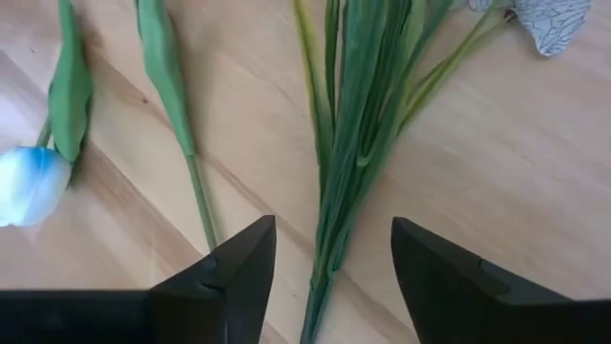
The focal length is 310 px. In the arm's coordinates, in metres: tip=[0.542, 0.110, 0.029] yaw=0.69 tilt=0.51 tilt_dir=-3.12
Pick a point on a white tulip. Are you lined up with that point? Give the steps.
White tulip: pixel (34, 168)
Going straight down, the gripper lands at: (349, 217)
Gap right in the picture: about -0.169 m
Gap up in the picture: about 0.018 m
Picture right, in the arm's axes = (cos(yaw), sin(yaw)) = (cos(0.69), sin(0.69)) = (0.771, 0.637)
Picture up, in the arm's axes = (-sin(yaw), cos(yaw)) = (-0.637, 0.771)
Move = gap right * picture right + gap up * picture up = -0.169 * (0.771, 0.637) + 0.018 * (-0.637, 0.771) = (-0.142, -0.094) m
New position = tip + move = (0.542, 0.110) + (-0.142, -0.094) = (0.400, 0.016) m
Distance to move = sqrt((-0.142)^2 + (-0.094)^2) = 0.170 m
Lined up (within 0.02 m)? 0.170 >= 0.02, so no
